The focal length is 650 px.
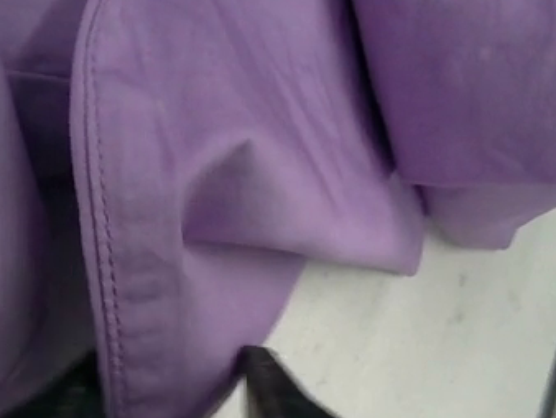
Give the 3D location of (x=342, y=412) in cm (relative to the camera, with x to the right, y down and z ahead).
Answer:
(2.4, 7.4, 23.3)

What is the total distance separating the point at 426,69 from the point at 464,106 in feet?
0.055

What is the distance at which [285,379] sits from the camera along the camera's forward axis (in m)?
0.115

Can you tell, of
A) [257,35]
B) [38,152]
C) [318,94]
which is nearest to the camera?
[38,152]

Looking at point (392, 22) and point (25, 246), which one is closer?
point (25, 246)

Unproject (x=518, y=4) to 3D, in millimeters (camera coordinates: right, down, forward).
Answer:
(68, -58, 201)

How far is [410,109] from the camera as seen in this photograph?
22.7cm

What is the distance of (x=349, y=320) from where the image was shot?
238mm

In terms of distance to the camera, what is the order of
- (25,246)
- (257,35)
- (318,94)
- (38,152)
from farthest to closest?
(318,94) → (257,35) → (38,152) → (25,246)

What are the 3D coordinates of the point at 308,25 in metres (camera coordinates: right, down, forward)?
(0.009, -0.055, 0.206)

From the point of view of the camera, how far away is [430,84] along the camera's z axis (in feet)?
0.720

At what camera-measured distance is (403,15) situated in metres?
0.210

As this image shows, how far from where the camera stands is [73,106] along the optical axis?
0.120 metres

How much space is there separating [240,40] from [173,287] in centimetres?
7.7

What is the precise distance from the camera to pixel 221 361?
0.508 feet

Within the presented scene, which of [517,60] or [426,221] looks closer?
[517,60]

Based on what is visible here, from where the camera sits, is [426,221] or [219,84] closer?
[219,84]

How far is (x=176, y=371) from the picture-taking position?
0.131 meters

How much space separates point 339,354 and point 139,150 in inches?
5.32

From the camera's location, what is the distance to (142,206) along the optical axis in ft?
0.404

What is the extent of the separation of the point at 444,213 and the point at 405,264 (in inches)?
1.10

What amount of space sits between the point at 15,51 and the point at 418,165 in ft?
0.462
